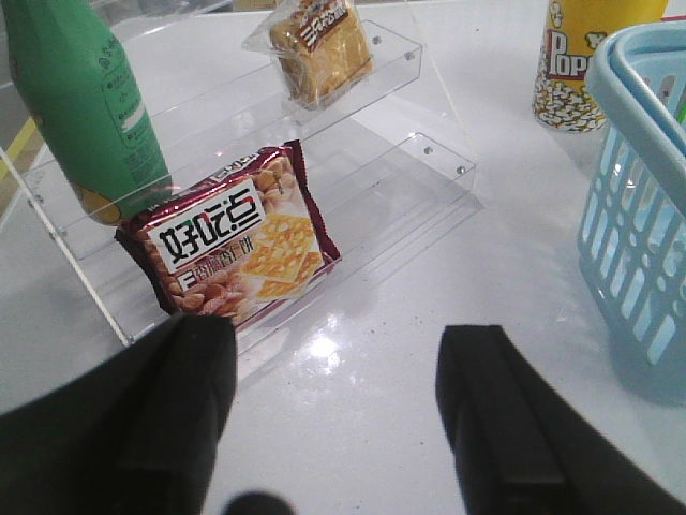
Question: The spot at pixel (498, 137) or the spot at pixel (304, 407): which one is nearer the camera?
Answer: spot at pixel (304, 407)

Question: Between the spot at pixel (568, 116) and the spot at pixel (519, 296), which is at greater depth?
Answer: spot at pixel (568, 116)

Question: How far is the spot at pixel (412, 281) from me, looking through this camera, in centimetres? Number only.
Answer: 45.9

